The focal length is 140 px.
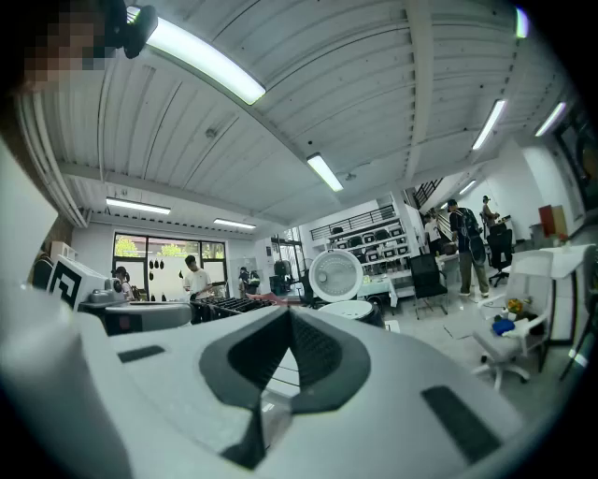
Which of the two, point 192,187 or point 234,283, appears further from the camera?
point 234,283

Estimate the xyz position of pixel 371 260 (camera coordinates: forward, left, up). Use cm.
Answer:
(308.5, -191.5, -51.5)

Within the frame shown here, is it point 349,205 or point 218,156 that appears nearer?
point 218,156

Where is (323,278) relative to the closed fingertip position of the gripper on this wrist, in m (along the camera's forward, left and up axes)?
(0.577, -0.170, -0.144)

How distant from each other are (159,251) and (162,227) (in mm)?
685

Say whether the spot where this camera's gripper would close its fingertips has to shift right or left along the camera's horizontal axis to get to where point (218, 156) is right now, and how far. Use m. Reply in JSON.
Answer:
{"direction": "left", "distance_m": 1.038}

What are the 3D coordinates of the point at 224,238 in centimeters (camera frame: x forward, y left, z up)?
(472.0, 234.2, 3.1)

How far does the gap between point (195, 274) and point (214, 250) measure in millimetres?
2408

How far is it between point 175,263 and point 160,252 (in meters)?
0.546

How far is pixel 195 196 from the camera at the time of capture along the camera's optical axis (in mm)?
2366

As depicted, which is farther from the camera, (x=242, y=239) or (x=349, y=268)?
(x=242, y=239)

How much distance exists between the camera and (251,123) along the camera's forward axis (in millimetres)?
1192

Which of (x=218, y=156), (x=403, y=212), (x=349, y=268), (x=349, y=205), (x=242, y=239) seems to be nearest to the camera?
(x=349, y=268)

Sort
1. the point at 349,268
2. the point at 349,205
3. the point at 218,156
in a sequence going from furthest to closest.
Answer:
the point at 349,205, the point at 218,156, the point at 349,268

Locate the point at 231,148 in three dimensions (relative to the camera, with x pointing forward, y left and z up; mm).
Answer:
(1646, 813, 1234)

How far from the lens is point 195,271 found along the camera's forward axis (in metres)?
2.335

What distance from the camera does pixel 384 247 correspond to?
2.972 meters

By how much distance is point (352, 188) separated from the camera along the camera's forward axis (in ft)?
10.816

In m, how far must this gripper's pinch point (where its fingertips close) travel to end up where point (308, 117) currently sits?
2.027

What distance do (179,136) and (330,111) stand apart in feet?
6.092

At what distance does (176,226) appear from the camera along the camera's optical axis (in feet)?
11.178

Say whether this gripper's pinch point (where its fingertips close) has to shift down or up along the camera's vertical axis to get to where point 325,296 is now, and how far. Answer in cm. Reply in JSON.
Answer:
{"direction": "down", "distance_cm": 23.0}

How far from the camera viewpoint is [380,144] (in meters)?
1.905

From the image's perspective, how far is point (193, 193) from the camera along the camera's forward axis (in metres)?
2.343

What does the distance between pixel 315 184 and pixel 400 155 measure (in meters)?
1.889

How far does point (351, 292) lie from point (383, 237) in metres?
2.977

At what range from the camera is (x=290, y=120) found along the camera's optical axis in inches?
55.95
